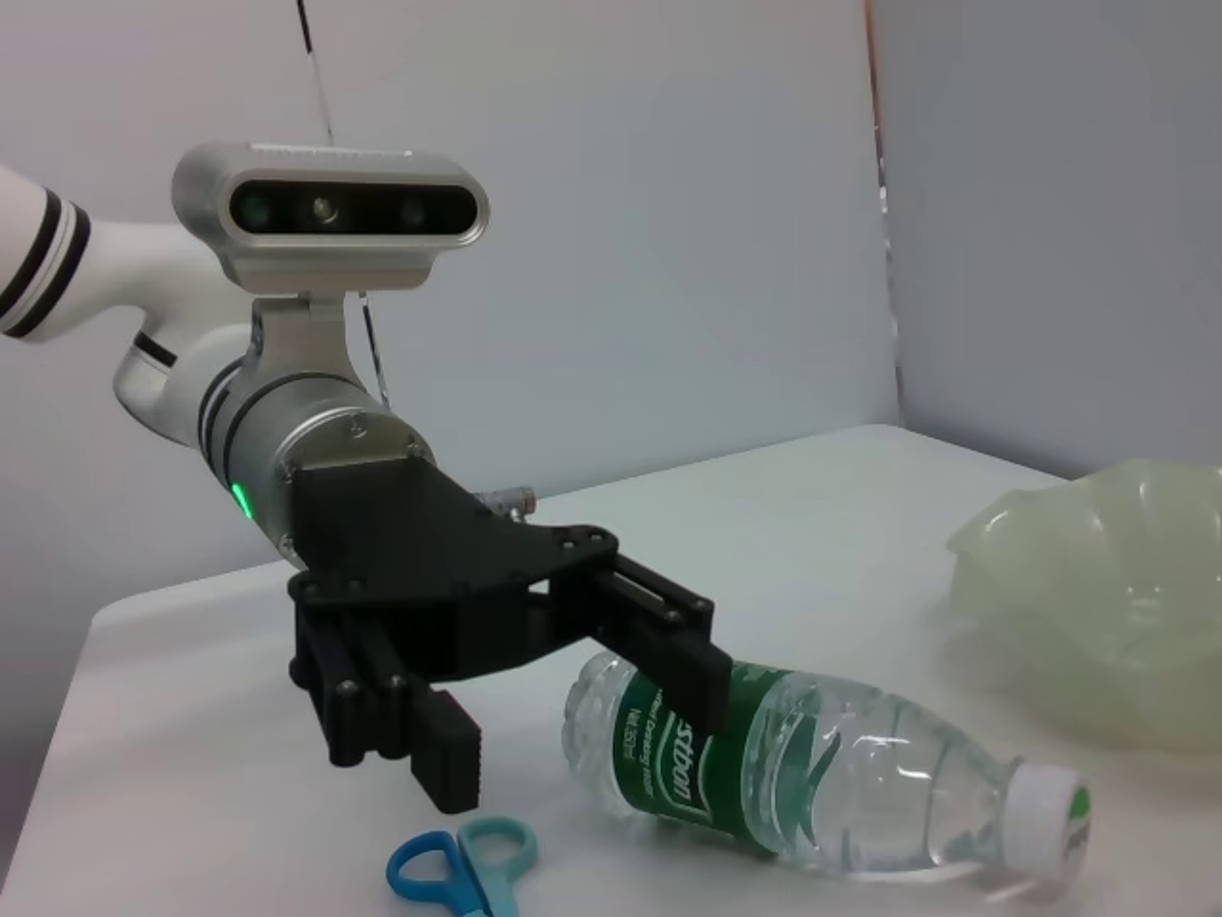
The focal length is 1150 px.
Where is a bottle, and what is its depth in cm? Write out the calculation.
Position in the image: (833, 774)
Edge pixels: (568, 703), (1086, 843)
Size in pixels = sqrt((1086 - 568)^2 + (843 - 703)^2) = 537 px
Real size: about 18.0 cm
Depth = focal length * real size / size in pixels = 1150 * 18.0 / 537 = 38.5 cm
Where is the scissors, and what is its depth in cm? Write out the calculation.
Position in the image: (485, 883)
Edge pixels: (388, 867), (527, 867)
Size in pixels = 527 - 388 = 139 px
Real size: about 5.0 cm
Depth = focal length * real size / size in pixels = 1150 * 5.0 / 139 = 41.4 cm
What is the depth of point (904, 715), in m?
0.37
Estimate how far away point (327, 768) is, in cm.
50.2
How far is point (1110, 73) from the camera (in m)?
0.64
